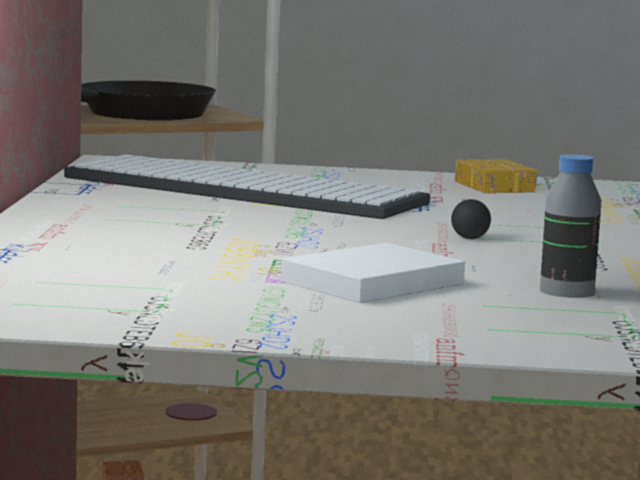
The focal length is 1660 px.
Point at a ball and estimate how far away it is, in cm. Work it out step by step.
Position in the image: (471, 219)
Opposite edges: (451, 219), (490, 219)
Span in the image = 490 - 451 = 39 px
Physical span ~ 4.1 cm
Depth = focal length * physical span / span in the image = 1660 * 4.1 / 39 = 174.5 cm
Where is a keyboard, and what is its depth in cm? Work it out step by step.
Position in the image: (251, 186)
Opposite edges: (74, 165), (418, 207)
Span in the image = sqrt((418 - 74)**2 + (207 - 165)**2) = 347 px
Physical span ~ 43.5 cm
Depth = focal length * physical span / span in the image = 1660 * 43.5 / 347 = 208.1 cm
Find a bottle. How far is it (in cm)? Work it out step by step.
Position in the image: (571, 231)
Opposite edges: (566, 297), (577, 155)
Span in the image = sqrt((577 - 566)**2 + (297 - 155)**2) = 142 px
Physical span ~ 12.9 cm
Depth = focal length * physical span / span in the image = 1660 * 12.9 / 142 = 150.8 cm
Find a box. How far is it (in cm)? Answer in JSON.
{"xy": [495, 176], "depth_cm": 205.8}
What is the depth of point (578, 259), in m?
1.499
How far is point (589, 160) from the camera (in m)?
1.495
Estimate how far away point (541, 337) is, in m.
1.358
